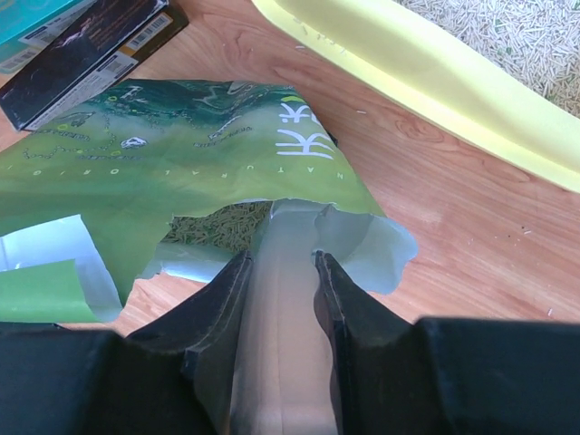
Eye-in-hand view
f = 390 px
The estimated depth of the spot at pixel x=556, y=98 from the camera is 328 mm.
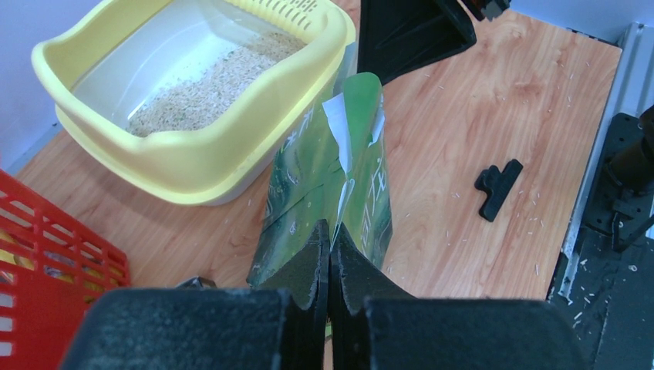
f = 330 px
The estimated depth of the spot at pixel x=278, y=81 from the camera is 362 mm.
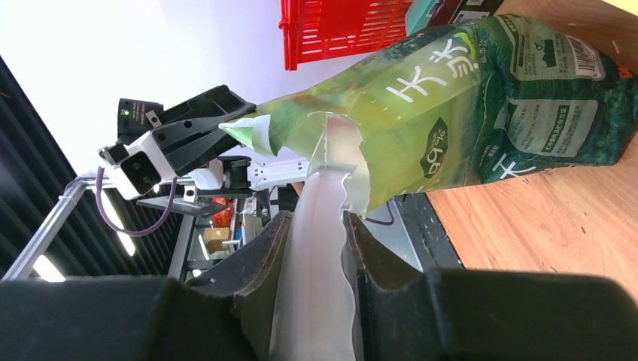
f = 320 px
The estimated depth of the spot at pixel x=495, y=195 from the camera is 393 mm.
